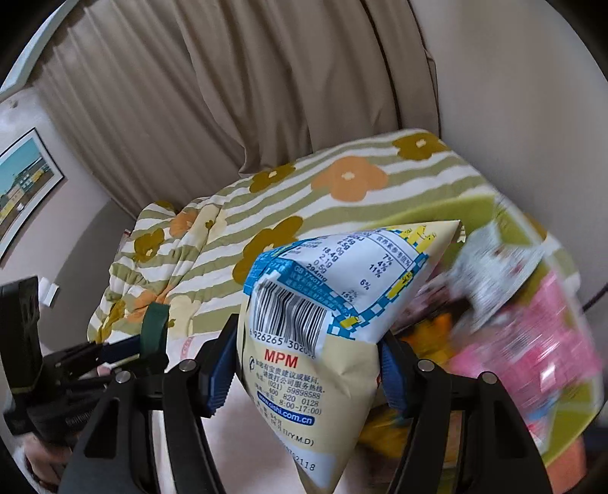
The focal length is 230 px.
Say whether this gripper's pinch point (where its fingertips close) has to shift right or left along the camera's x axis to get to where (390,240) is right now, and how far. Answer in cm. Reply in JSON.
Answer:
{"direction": "right", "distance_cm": 3.1}

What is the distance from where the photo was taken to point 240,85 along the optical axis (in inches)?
34.68

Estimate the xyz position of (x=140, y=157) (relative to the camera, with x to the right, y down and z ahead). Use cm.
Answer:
(-103.1, -63.8, 108.5)

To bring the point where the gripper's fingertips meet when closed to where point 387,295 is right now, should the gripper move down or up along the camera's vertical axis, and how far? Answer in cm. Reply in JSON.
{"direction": "up", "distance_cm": 2.3}

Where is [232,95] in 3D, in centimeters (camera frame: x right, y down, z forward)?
(-35.9, -82.3, 91.4)

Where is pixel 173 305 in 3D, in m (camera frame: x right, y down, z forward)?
(-0.494, 0.174, 0.765)

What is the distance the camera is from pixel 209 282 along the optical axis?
79.2 centimetres

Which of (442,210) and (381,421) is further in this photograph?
(442,210)

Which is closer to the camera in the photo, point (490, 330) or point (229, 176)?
point (490, 330)

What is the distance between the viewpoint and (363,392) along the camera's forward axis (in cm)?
7.4

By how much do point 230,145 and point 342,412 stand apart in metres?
1.403

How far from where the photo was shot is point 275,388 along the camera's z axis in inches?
2.92

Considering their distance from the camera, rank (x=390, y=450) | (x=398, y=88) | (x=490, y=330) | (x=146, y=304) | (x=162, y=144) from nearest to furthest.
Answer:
(x=390, y=450) < (x=490, y=330) < (x=146, y=304) < (x=398, y=88) < (x=162, y=144)

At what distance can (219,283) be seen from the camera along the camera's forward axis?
76.2 centimetres

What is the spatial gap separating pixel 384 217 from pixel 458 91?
0.770m

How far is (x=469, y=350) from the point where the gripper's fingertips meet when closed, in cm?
17.6

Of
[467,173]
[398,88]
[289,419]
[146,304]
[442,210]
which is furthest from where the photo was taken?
[398,88]

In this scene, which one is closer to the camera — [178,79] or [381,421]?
[381,421]

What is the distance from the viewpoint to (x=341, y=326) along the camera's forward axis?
0.259ft

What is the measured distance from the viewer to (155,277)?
2.852 feet

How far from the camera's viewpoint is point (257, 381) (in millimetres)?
78

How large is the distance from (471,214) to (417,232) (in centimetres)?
24.8

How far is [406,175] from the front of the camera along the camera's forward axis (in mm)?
755

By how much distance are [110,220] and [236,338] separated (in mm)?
1667

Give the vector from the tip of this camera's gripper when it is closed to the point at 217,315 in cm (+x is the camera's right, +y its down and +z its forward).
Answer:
(-25.9, 13.3, 51.4)

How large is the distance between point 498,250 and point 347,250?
221mm

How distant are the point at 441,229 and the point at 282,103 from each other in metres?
1.210
